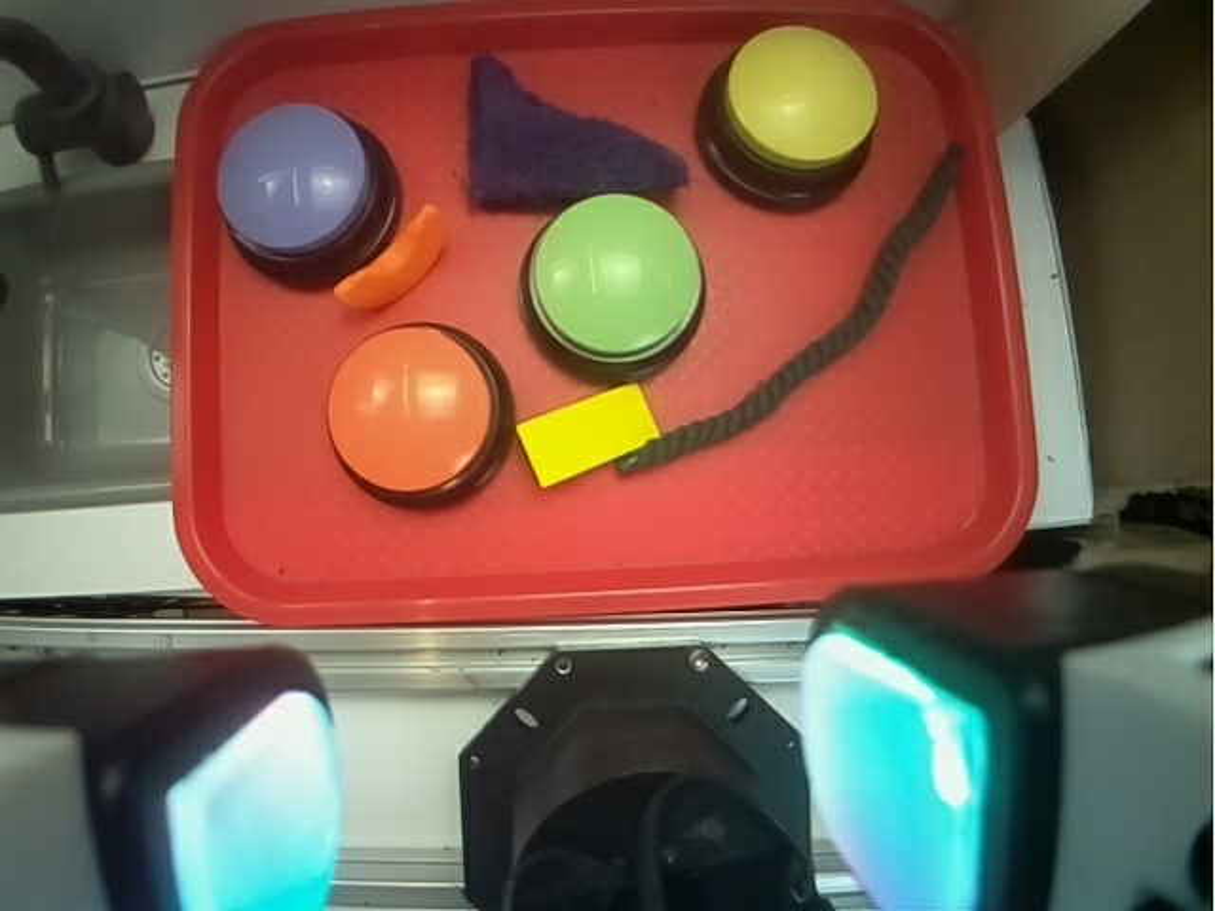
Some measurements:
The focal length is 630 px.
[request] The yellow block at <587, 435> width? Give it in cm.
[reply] 3.2
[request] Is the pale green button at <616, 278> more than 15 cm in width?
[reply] Nope
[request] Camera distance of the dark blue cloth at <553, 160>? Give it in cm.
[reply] 30.5
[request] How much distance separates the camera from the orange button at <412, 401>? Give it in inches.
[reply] 10.7
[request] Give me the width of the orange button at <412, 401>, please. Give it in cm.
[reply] 7.8
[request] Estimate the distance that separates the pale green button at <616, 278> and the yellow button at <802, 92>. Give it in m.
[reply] 0.124
